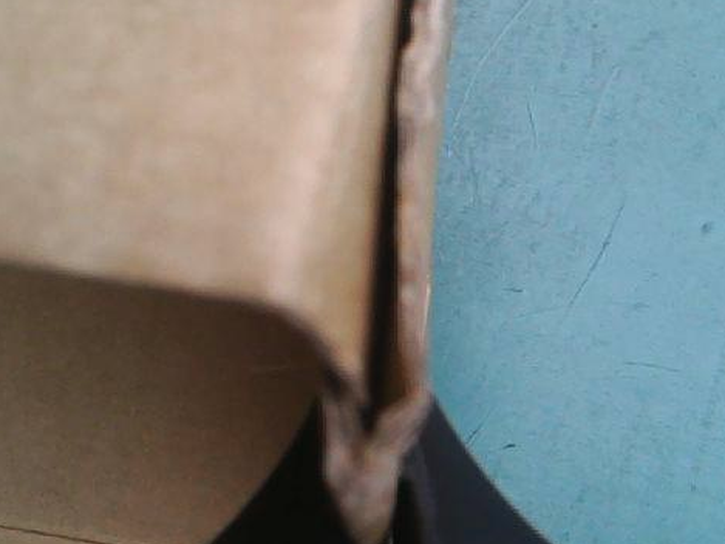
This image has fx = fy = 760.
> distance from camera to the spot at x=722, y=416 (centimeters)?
28.2 centimeters or so.
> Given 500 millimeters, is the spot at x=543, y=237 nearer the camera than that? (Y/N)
Y
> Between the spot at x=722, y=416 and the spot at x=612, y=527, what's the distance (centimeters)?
~5.7 centimeters
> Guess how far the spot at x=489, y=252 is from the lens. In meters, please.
Around 0.283 meters.
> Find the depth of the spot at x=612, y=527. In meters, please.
I'd estimate 0.281 meters.
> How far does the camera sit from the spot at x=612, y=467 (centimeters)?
Approximately 28.1 centimeters.
